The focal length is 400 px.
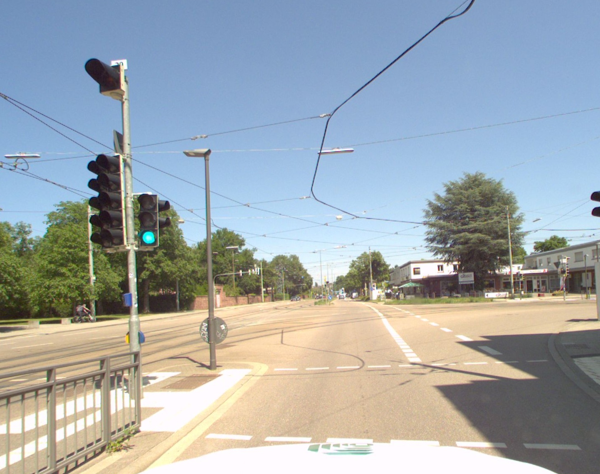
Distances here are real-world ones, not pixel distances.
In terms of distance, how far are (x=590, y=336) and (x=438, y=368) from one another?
6023mm

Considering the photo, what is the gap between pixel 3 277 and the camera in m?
26.6

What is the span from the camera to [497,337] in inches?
454

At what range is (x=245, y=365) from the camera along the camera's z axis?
28.5 feet

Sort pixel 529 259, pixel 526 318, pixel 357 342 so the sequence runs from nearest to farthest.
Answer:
1. pixel 357 342
2. pixel 526 318
3. pixel 529 259

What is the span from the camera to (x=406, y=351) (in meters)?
9.68

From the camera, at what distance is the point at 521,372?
6702mm

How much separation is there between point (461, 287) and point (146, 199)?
67.2 metres

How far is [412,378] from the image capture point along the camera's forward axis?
6.72 meters

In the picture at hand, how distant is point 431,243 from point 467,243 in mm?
5279

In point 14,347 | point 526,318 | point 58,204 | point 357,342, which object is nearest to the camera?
point 357,342

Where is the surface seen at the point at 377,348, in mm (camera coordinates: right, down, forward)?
(2147, 2988, 10544)

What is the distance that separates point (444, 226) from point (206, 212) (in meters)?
53.7

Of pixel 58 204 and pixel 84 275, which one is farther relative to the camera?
pixel 58 204

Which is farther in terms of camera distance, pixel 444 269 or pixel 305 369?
pixel 444 269

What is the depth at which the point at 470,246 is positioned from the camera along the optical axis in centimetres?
5849

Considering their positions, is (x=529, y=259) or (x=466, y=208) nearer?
(x=466, y=208)

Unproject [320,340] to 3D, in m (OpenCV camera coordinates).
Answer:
(0.73, 3.40, 13.06)

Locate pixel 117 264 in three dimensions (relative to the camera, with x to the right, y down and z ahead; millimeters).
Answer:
(-22305, 3615, 52342)

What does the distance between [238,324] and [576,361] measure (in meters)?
19.0

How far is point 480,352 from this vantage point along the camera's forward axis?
903cm

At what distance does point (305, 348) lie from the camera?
1122 cm

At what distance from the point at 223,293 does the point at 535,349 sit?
64856 mm
